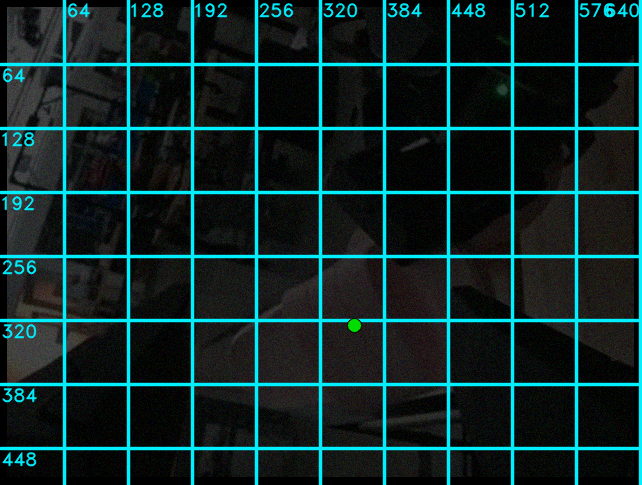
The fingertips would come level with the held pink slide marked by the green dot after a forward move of 0.20 meters.
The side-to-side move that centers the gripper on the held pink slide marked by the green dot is 0.03 meters to the right.
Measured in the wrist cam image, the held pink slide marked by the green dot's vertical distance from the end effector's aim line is 0.12 meters down.
